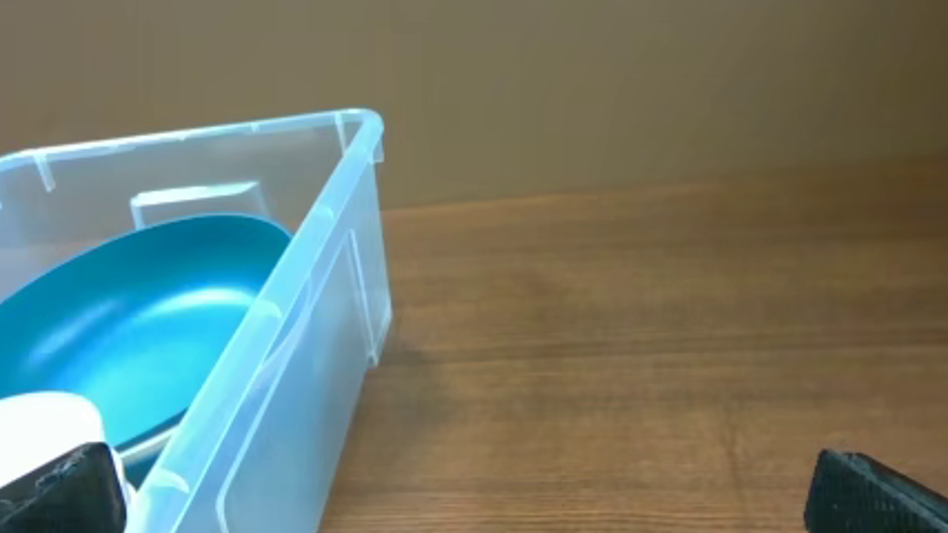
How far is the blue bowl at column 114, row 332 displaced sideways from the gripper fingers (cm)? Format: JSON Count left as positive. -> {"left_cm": 22.9}
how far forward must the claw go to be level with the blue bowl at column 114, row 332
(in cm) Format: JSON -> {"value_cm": 29.7}
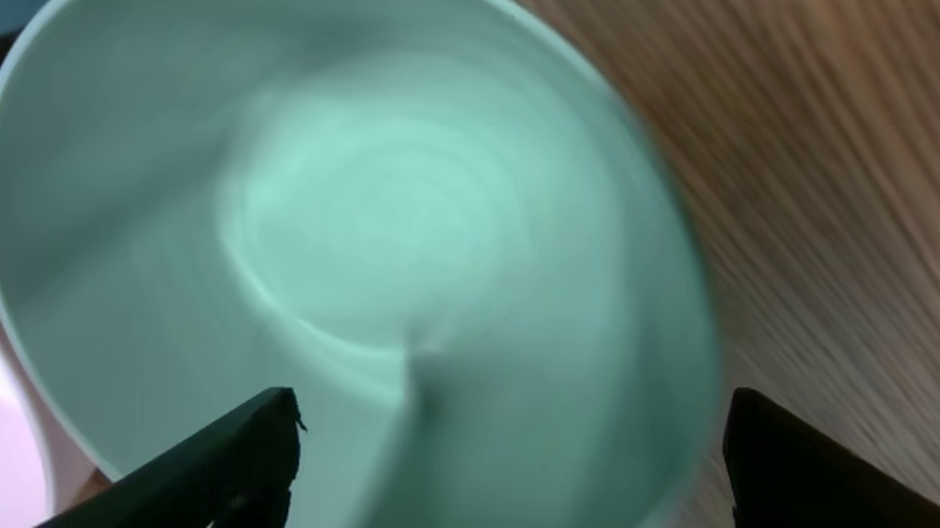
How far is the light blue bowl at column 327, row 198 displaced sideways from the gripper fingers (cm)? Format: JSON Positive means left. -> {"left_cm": 4.3}
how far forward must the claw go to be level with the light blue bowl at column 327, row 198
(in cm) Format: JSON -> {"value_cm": 4.9}
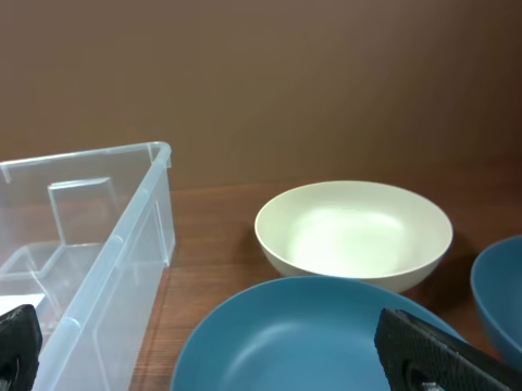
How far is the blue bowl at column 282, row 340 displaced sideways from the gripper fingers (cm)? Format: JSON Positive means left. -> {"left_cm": -5.4}
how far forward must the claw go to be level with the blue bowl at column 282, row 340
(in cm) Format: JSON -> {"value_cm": 15.1}
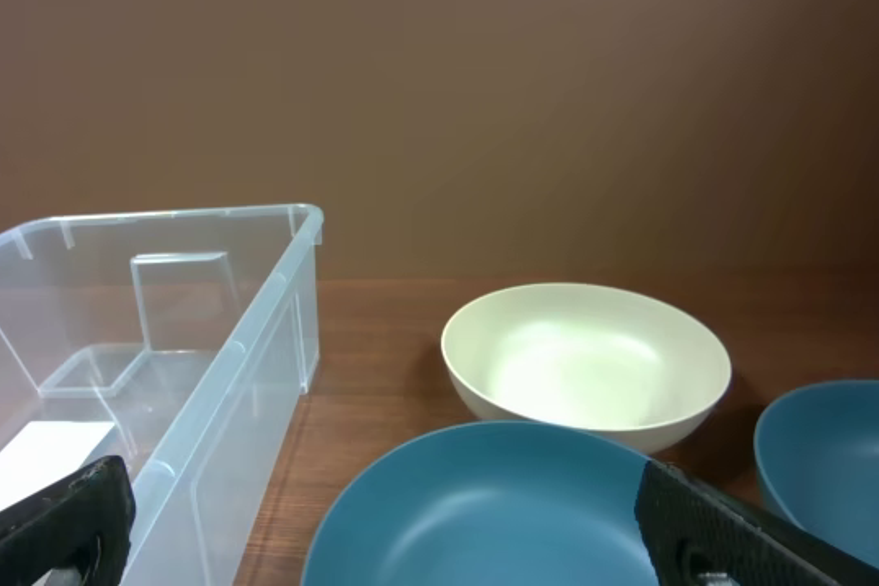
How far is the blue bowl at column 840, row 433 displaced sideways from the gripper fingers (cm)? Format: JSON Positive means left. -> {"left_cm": -27.3}
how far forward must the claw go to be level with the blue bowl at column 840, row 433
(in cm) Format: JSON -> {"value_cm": 19.0}
